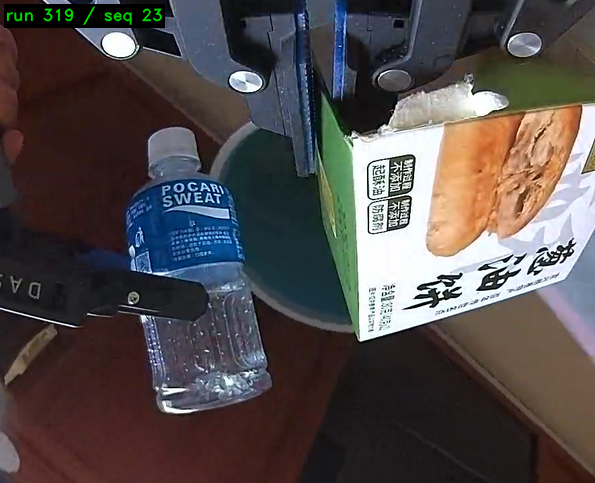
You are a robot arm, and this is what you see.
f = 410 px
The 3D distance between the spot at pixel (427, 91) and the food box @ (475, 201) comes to 3.2 centimetres.
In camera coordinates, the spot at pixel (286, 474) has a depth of 47.0 centimetres.
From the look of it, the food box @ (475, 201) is 9.8 centimetres from the camera.
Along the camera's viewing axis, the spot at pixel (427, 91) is 8.5 centimetres out.
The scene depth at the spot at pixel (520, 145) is 8.6 centimetres.
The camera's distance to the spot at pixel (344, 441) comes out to 55.8 centimetres.
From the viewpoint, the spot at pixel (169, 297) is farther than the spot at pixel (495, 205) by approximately 6.6 centimetres.
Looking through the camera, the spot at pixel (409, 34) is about 6.5 centimetres away.
